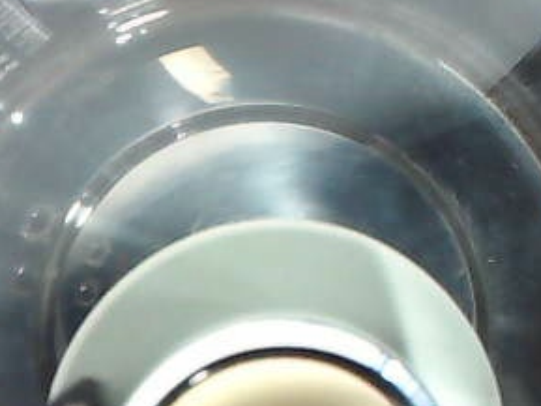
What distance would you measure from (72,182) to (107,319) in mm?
125

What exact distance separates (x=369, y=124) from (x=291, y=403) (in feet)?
0.529

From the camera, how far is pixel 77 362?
128 mm

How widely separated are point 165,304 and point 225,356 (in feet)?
0.059

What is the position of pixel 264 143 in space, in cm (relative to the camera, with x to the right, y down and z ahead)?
(-0.2, -1.8, 26.2)

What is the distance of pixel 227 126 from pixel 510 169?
86 mm

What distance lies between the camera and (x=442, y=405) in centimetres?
11.5

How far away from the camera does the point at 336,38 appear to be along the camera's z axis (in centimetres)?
23.5

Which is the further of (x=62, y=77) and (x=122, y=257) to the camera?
(x=122, y=257)

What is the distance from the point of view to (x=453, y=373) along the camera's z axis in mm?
121

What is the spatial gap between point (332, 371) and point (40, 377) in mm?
167

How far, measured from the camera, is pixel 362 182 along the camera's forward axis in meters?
0.260

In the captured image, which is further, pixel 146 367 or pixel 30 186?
pixel 30 186

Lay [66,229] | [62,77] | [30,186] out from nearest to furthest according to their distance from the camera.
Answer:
[62,77] → [30,186] → [66,229]

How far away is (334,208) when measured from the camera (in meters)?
0.259

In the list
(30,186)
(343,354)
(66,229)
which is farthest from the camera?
(66,229)

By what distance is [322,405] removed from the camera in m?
0.105

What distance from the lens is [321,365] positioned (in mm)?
105

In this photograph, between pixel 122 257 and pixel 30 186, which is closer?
pixel 30 186

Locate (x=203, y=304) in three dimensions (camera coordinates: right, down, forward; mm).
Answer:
(-9, 14, 116)

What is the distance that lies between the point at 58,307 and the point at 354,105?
107 mm

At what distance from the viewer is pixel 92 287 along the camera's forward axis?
0.262 m

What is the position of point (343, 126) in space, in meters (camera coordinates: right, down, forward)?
(0.022, -0.024, 0.258)
